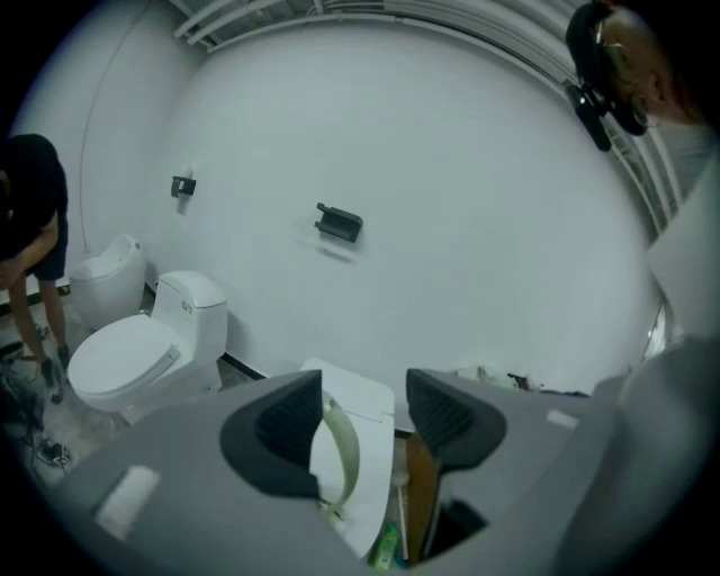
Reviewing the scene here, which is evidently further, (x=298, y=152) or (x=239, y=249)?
(x=239, y=249)

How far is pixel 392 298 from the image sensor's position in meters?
0.713

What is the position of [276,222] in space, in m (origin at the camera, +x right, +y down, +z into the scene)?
(-0.409, -0.303, 0.706)

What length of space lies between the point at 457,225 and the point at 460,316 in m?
0.394

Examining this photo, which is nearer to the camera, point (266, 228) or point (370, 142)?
point (370, 142)

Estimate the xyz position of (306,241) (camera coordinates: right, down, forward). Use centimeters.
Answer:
(-25.4, -20.3, 70.9)

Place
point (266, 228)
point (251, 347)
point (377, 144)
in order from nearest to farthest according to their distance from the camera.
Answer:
point (377, 144)
point (266, 228)
point (251, 347)

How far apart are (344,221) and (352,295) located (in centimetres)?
31.1

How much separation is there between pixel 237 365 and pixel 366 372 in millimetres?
863

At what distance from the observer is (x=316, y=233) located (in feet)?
2.289

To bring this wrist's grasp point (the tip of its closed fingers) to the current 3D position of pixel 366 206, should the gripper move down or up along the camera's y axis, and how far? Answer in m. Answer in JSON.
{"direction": "up", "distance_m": 0.384}

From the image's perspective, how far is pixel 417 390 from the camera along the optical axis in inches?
3.13

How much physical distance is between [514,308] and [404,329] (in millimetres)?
550

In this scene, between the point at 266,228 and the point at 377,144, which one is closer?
the point at 377,144

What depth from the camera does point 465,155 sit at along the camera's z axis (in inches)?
21.65

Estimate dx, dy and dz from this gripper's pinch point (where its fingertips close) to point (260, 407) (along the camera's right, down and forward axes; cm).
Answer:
(-4.7, -0.8, -6.0)

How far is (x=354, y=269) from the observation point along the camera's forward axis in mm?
709

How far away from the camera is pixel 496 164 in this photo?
1.757 ft

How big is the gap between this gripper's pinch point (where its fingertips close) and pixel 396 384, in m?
0.834

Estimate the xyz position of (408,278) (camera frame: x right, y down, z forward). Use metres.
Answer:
(0.185, -0.037, 0.688)

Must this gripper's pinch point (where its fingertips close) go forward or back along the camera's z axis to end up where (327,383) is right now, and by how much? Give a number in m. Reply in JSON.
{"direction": "forward", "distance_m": 0.488}

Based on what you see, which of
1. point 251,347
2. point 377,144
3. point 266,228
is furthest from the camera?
point 251,347

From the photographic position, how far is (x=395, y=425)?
2.820ft

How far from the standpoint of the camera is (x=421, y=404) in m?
0.073

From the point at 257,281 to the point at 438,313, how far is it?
881mm

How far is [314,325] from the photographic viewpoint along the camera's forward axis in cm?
77.8

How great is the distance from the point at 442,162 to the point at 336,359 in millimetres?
1020
